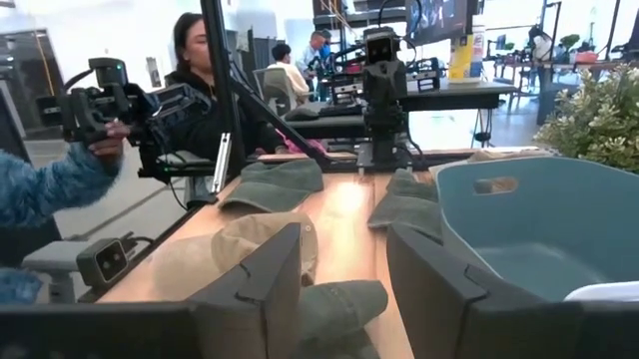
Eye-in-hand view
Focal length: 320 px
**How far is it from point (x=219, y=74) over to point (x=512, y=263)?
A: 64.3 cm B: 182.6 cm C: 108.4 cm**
A

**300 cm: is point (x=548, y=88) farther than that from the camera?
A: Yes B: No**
A

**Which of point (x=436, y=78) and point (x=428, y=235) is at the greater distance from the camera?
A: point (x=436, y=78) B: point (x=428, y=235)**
A

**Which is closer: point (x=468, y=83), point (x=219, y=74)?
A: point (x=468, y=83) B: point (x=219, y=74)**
B

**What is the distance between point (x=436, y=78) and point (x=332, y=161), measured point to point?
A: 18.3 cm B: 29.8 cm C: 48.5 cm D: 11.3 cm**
B

